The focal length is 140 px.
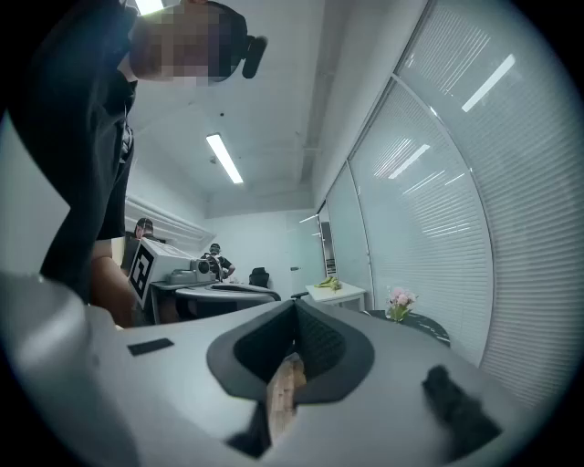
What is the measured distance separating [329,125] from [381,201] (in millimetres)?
1676

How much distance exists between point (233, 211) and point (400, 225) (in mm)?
3814

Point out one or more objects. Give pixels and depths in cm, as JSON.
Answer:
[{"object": "flowers", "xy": [401, 297], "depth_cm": 50.5}]

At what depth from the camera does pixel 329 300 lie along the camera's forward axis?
4.643 ft

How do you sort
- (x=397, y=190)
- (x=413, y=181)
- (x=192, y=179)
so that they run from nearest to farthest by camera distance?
(x=413, y=181) < (x=397, y=190) < (x=192, y=179)

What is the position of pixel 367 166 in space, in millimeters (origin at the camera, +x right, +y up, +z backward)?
(766, 690, -1264)

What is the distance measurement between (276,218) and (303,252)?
1.14 meters

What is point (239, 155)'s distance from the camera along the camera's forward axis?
2.70m

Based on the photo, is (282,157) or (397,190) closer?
(397,190)

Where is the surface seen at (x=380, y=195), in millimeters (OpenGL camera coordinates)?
(804, 344, -1145)

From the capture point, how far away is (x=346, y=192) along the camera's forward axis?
182.5 centimetres

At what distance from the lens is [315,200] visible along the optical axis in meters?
3.60

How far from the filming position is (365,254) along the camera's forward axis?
146.0cm

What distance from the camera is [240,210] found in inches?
146.01

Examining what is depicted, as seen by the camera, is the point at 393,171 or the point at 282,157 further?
the point at 282,157

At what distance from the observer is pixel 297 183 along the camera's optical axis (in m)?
3.91

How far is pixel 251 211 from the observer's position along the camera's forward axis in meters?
3.70

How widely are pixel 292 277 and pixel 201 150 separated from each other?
11.510 ft
